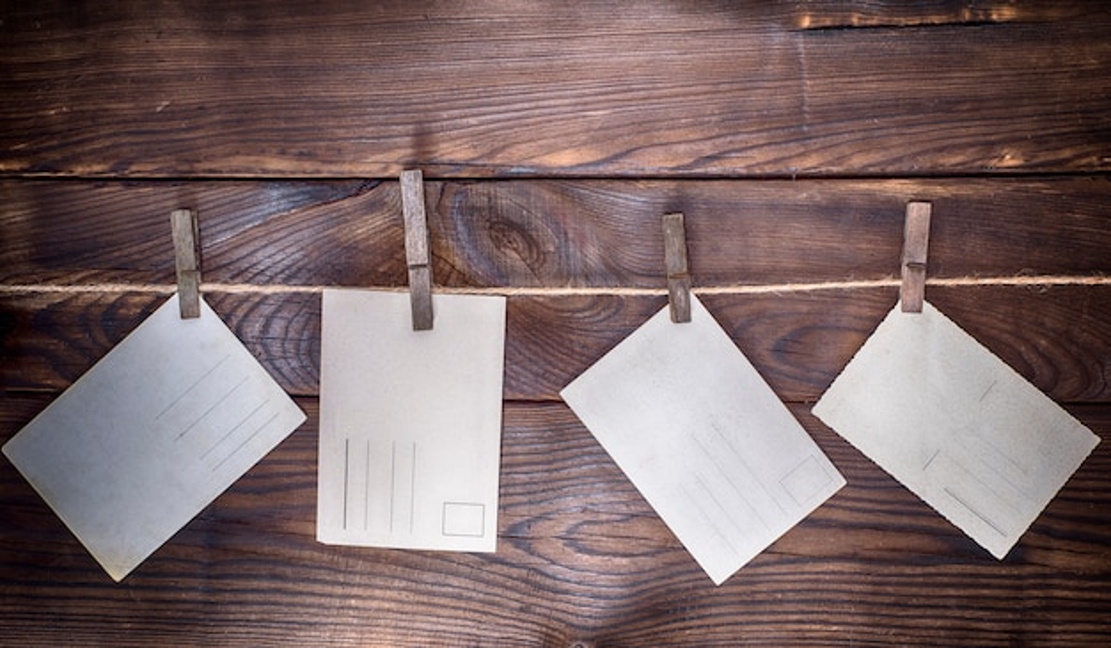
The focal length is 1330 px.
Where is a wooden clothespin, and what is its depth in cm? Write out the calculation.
Pixel: (417, 247)
Endpoints: (410, 171), (423, 329)
Apparent size = √((423 − 410)² + (329 − 171)²) = 159 px
Actual size ≈ 8.7 cm
Depth = focal length × actual size / apparent size = 1330 × 8.7 / 159 = 72.8 cm
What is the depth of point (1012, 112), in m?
0.73
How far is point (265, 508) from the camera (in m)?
0.75
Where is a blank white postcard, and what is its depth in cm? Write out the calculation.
Pixel: (703, 437)
Endpoints: (618, 345), (785, 529)
Apparent size = √((785 − 618)² + (529 − 345)²) = 248 px
Actual size ≈ 13.8 cm
Depth = focal length × actual size / apparent size = 1330 × 13.8 / 248 = 74.0 cm
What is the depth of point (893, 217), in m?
0.73
